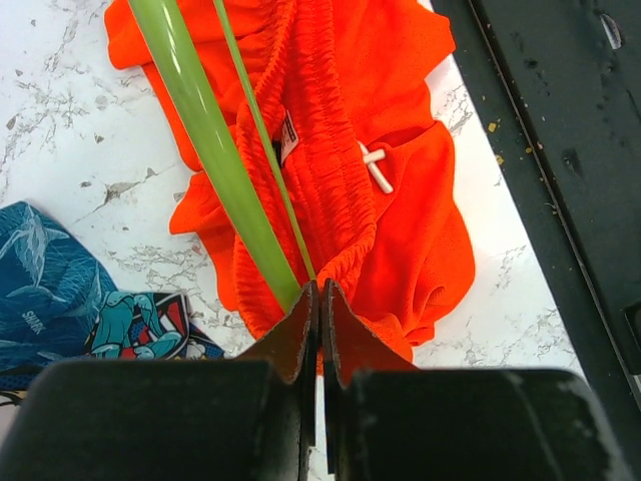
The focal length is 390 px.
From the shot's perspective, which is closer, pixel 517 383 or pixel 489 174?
pixel 517 383

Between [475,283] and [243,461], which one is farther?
[475,283]

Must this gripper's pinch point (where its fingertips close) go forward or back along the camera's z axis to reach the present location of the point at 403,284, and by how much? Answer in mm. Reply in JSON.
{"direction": "forward", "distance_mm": 108}

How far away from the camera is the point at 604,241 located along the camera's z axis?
0.898 ft

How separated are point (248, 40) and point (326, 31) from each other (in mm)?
65

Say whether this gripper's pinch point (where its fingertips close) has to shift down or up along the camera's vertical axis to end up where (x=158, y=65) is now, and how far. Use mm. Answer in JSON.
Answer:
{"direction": "up", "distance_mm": 64}

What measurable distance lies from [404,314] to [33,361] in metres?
0.310

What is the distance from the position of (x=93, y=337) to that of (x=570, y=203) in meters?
0.413

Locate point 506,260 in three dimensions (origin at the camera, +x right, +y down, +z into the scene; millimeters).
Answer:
(135, 14, 293)

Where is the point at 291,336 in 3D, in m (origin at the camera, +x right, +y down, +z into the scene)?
(-0.008, 0.022, 0.093)

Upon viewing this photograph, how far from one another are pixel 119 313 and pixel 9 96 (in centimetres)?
23.2

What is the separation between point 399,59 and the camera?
0.844 ft

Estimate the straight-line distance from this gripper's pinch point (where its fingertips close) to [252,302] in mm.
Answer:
36

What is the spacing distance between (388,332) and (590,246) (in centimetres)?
17.2

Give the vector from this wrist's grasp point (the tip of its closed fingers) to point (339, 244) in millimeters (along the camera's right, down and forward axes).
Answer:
(10, -17, 97)

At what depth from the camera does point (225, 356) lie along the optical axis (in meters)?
0.360

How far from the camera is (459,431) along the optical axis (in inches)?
1.20

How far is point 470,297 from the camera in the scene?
0.995ft

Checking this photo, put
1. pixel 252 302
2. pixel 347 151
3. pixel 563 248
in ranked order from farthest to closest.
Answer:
pixel 563 248 > pixel 347 151 > pixel 252 302

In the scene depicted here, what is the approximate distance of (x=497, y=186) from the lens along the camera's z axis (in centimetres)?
28.6

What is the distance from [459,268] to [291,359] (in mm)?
217

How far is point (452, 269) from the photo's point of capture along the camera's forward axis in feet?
0.887

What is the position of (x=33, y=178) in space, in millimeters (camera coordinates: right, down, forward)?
(-287, -62, 380)

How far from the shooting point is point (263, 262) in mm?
130

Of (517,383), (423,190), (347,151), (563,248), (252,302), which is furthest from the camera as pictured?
(563,248)

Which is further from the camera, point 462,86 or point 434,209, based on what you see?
point 462,86

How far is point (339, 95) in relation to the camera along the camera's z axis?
0.798 feet
